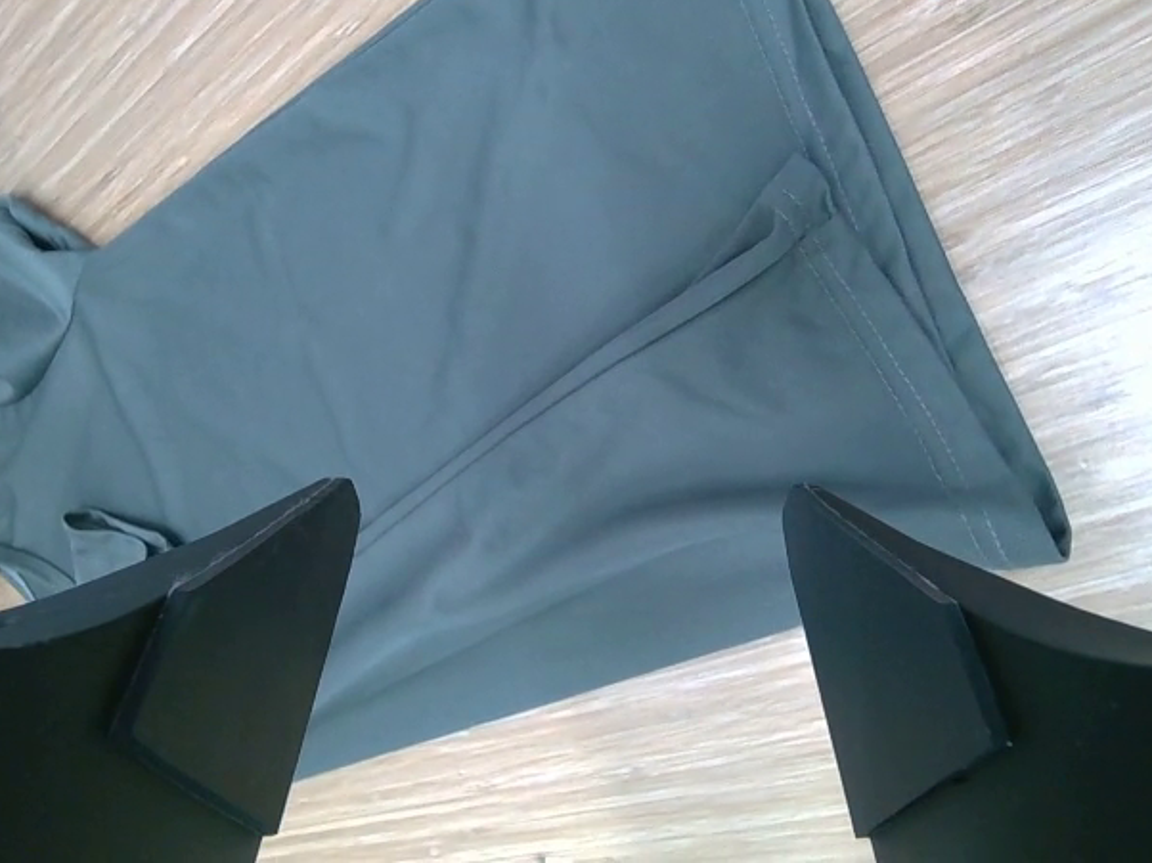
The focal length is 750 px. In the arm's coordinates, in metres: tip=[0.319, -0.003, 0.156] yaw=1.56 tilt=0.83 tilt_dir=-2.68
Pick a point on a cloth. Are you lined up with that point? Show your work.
Cloth: at (578, 270)
Spot straight below the gripper: (742, 398)
Gap right in the picture ≈ -0.066 m
Gap up in the picture ≈ 0.046 m
Picture right, in the arm's axes = (cos(yaw), sin(yaw)) = (cos(1.56), sin(1.56)) = (0.011, 1.000)
Picture up, in the arm's axes = (-sin(yaw), cos(yaw)) = (-1.000, 0.011)
Move = gap right × picture right + gap up × picture up = -0.066 × (0.011, 1.000) + 0.046 × (-1.000, 0.011) = (-0.047, -0.065) m
Target = tip + move = (0.319, -0.003) + (-0.047, -0.065) = (0.272, -0.068) m
Length of the move = √((-0.047)² + (-0.065)²) = 0.080 m
Lined up (within 0.02 m)? 0.080 ≥ 0.02, so no
